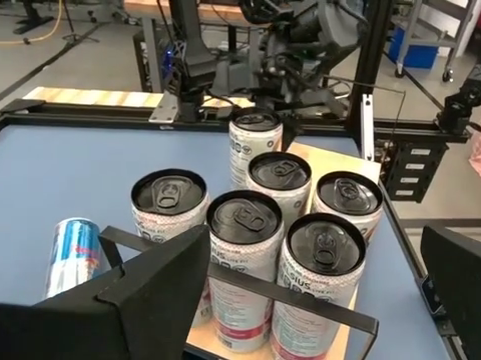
end effector lateral offset to the newest can at (349, 198): 3.8 centimeters to the right
end effector lateral offset to the blue can at (77, 265): 24.2 centimeters to the left
gripper approach offset of the newest can at (349, 198): 13.9 centimeters
the blue can at (77, 265) forward offset from the jaw tips along the approach axis: 20.5 centimeters
Cam view up-or-down from the gripper axis for the blue can at (77, 265): down
